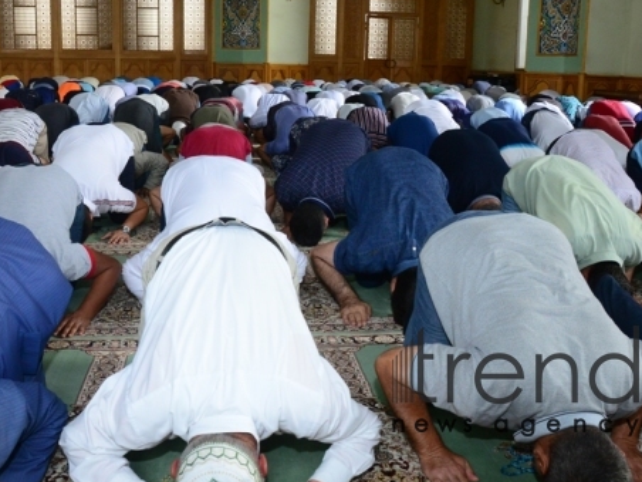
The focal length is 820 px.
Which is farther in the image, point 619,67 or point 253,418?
point 619,67

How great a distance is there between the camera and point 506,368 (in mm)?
1620

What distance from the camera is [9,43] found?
1159 cm

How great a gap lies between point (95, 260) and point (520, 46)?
29.4ft

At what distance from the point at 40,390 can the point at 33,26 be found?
10998 mm

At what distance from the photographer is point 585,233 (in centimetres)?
266

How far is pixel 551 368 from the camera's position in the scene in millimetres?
1597

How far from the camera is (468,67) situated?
40.4ft

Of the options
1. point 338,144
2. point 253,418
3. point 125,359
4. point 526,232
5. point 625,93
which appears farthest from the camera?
point 625,93

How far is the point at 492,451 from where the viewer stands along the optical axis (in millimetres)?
2046

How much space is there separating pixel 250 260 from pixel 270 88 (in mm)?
6165

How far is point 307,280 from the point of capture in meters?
3.30

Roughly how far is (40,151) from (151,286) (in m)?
3.01

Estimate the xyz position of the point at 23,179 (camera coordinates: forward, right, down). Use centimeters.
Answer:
(264, -96, -20)

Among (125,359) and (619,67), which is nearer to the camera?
(125,359)

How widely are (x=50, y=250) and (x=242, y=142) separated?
1930 millimetres

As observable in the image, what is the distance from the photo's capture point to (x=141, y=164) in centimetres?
438

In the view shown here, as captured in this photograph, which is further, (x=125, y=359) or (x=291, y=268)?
(x=125, y=359)

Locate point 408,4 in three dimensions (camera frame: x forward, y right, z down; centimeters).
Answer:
(1193, 127, -343)

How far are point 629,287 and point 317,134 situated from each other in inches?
71.5

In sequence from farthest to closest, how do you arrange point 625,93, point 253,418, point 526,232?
1. point 625,93
2. point 526,232
3. point 253,418

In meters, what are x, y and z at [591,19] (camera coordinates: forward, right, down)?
(9.39, 3.10, -2.54)

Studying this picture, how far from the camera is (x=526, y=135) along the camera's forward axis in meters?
4.35
